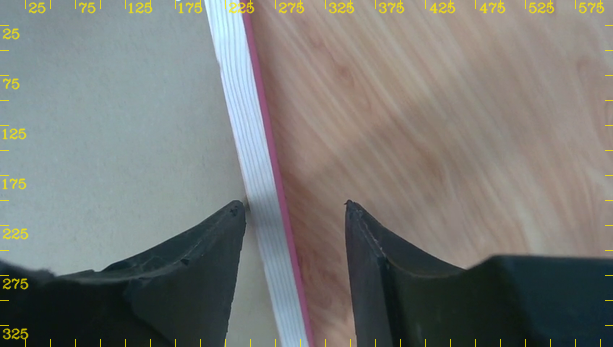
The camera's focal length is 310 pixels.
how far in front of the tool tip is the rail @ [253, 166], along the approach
2.0 cm
